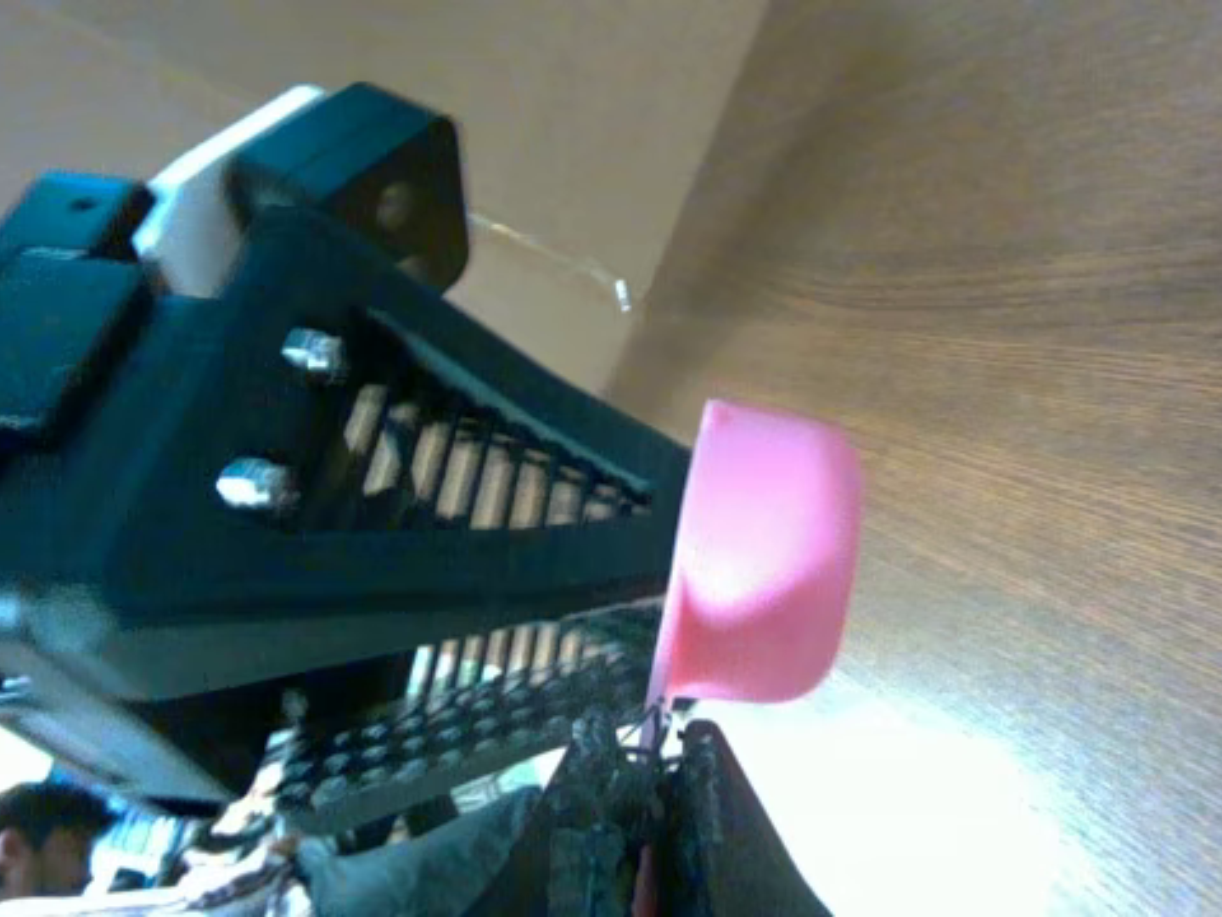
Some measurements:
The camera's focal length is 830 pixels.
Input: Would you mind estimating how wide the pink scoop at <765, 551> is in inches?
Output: About 0.9 in.
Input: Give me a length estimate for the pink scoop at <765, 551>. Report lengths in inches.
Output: About 1.5 in.
